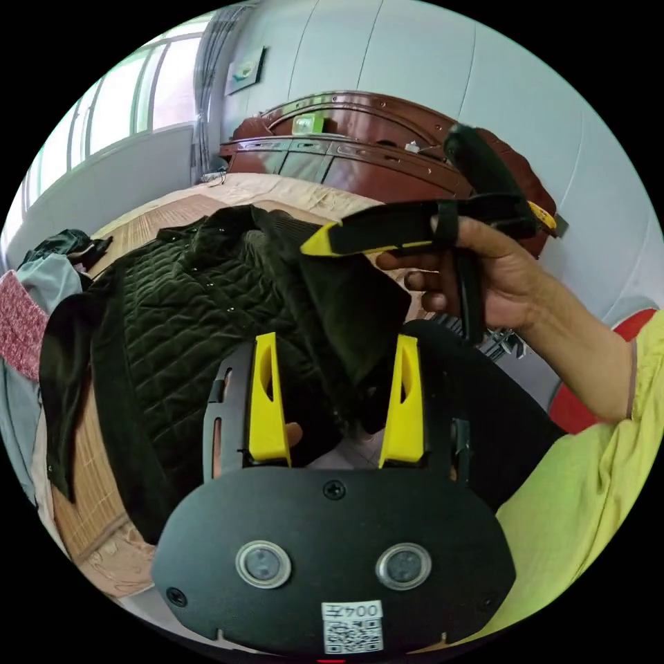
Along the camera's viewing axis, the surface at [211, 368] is 8.0 in out.
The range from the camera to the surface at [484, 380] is 9.0 in.
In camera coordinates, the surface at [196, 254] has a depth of 13.0 in.
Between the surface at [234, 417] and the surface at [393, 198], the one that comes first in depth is the surface at [234, 417].
